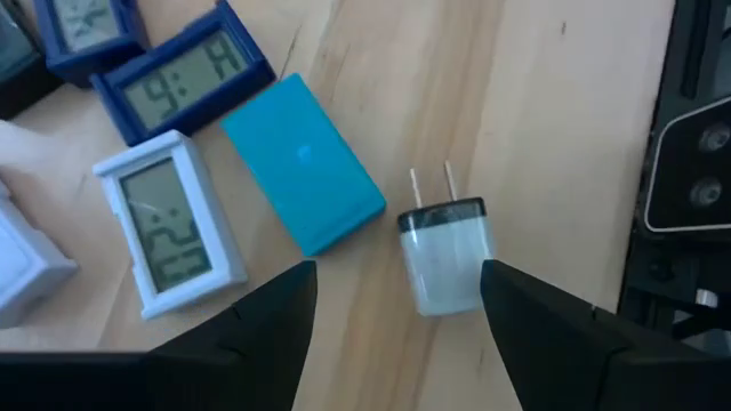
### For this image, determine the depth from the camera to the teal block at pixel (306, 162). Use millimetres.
134

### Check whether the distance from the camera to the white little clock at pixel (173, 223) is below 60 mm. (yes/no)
no

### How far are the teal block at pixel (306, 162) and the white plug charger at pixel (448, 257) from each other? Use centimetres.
6.0

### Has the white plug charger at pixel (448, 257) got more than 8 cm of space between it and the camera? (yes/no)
yes

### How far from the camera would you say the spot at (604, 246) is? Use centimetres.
14.1

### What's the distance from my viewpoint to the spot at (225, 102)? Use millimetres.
147

